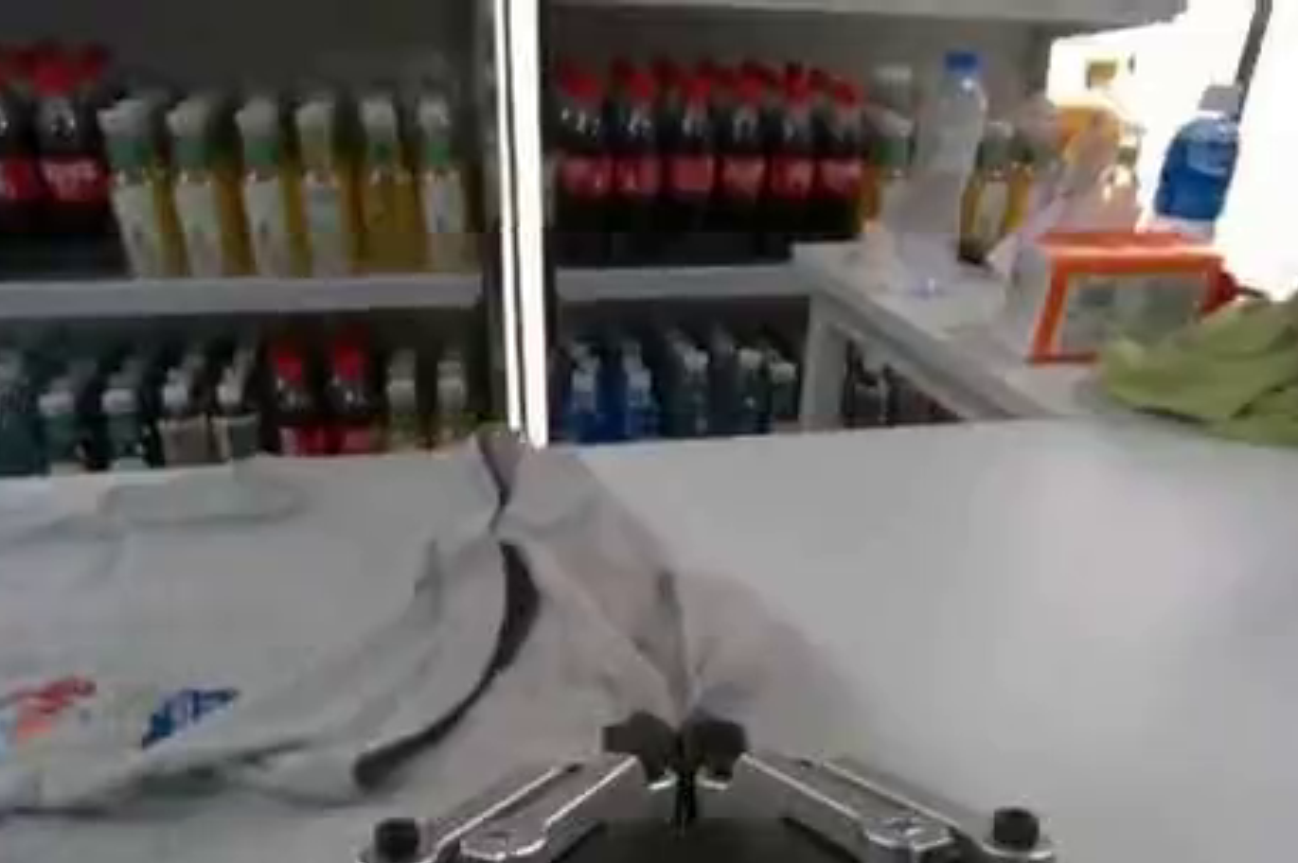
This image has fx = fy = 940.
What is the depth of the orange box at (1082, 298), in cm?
72.9
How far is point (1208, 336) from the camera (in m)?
0.64
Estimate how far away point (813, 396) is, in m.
1.21
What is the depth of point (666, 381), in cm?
137.5
